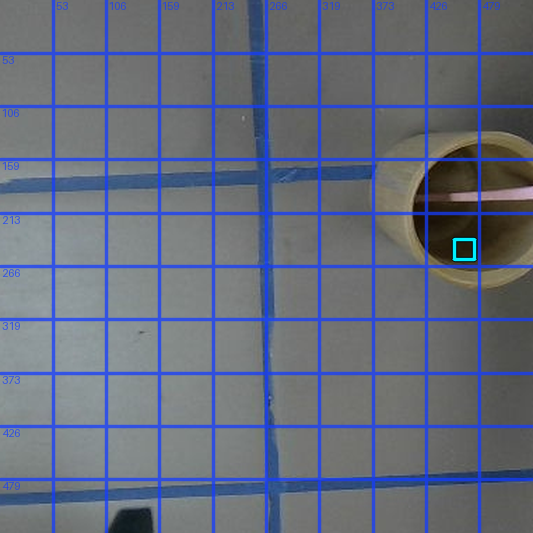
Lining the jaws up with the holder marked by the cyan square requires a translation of 9.4 cm to the right and 5.6 cm up.
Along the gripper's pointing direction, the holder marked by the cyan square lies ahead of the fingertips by 26.4 cm.
